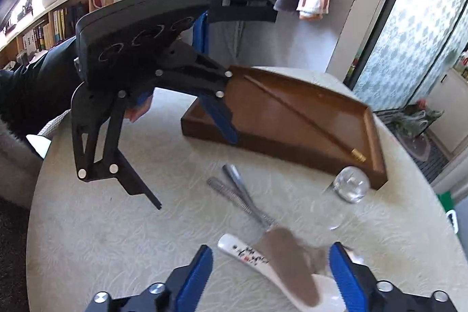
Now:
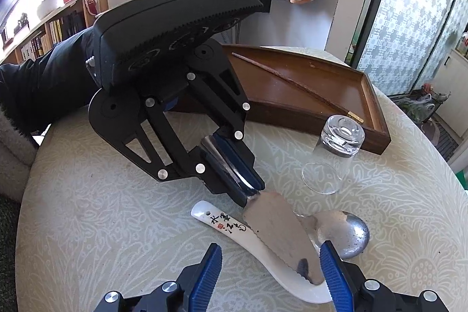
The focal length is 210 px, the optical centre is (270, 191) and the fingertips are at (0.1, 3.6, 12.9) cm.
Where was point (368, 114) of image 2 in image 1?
[368, 150]
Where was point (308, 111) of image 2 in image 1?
[315, 147]
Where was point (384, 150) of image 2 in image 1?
[381, 186]
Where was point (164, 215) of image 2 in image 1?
[192, 245]
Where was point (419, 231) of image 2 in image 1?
[405, 258]
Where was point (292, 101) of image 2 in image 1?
[301, 135]
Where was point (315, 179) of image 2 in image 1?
[321, 214]
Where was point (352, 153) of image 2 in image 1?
[356, 202]
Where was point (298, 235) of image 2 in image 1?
[307, 264]
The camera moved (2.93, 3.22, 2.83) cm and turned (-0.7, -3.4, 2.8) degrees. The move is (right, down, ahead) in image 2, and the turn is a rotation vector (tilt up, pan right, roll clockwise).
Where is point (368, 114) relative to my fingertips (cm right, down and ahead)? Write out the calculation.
Same point in image 1: (368, 150)
Lens distortion: too large to triangulate
Depth by eye: about 25.2 cm
Right of the camera: about 13.5 cm
Down from the camera: about -10.6 cm
From the fingertips = (right, down, depth) - fingertips = (13.5, -10.6, 25.2) - (0.1, 3.6, 12.9) = (13.4, -14.2, 12.3) cm
Between the fingers? no
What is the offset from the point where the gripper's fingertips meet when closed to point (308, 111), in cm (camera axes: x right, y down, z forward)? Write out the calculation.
Same point in image 1: (315, 147)
Lens distortion: too large to triangulate
Depth by eye: about 20.7 cm
Right of the camera: about 4.0 cm
Down from the camera: about -8.4 cm
From the fingertips = (right, down, depth) - fingertips = (4.0, -8.4, 20.7) - (0.1, 3.6, 12.9) = (3.9, -12.0, 7.8) cm
Between the fingers? no
